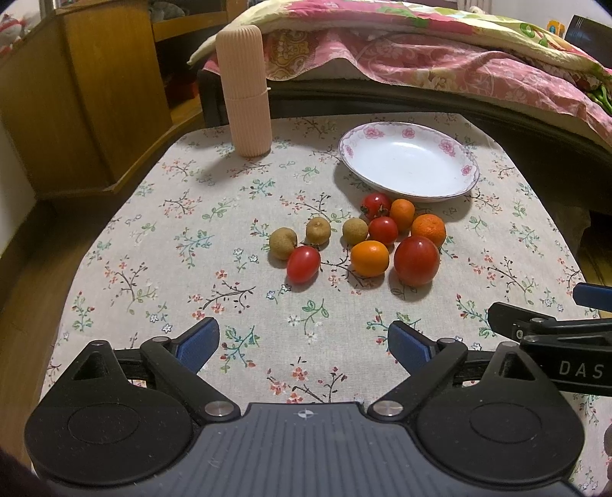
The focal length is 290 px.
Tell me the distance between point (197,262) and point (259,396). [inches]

The distance is about 5.7 in.

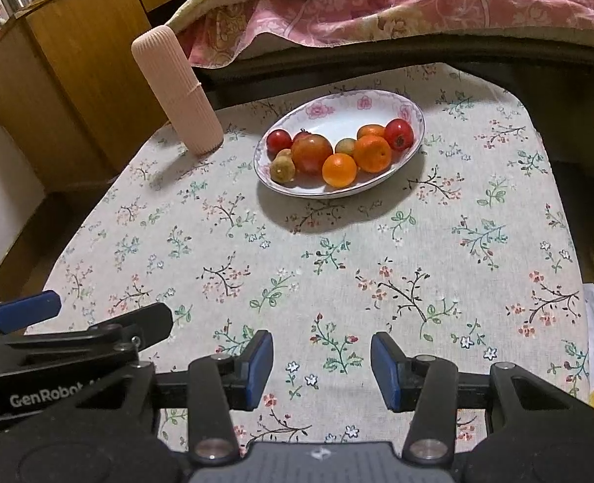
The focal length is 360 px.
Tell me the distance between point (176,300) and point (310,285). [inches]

The distance is about 5.3 in.

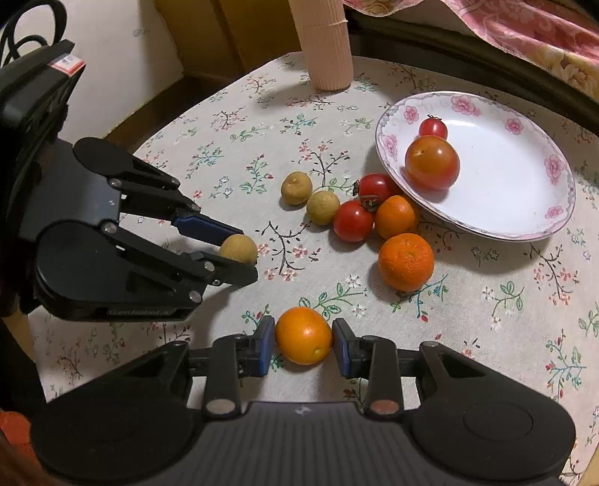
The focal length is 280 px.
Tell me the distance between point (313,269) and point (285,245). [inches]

The distance is about 1.2 in.

